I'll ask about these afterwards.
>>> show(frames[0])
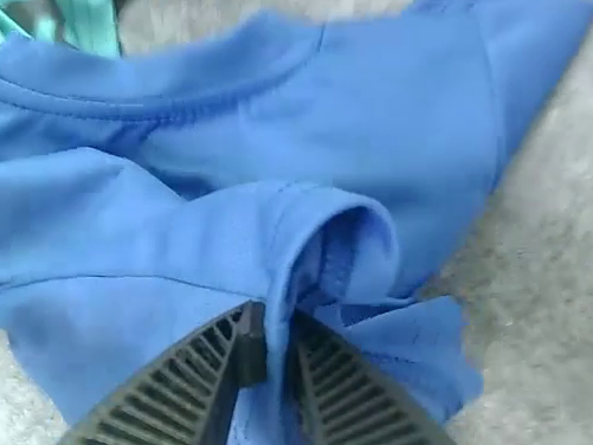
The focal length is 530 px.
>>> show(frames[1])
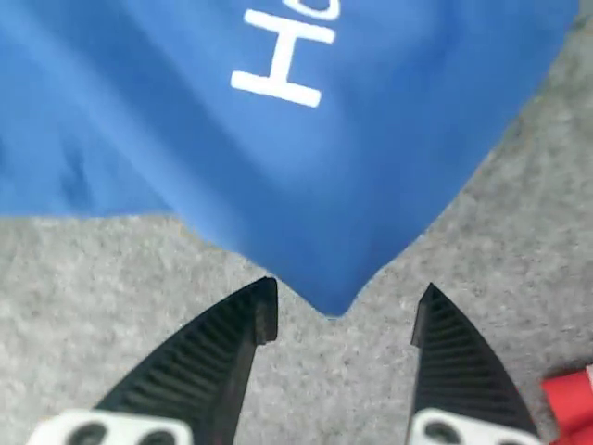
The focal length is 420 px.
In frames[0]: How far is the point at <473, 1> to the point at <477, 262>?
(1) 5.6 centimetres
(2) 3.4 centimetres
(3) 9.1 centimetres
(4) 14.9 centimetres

3

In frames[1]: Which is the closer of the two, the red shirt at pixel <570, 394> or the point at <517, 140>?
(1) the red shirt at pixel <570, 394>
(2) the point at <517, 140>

2

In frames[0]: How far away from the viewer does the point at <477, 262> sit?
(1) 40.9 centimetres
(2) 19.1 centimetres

2

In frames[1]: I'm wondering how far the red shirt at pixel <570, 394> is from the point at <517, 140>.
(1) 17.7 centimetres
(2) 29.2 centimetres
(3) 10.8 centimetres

3

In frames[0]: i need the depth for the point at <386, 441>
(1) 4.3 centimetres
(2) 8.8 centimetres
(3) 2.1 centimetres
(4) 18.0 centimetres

2

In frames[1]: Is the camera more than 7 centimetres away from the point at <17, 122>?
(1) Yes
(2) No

1

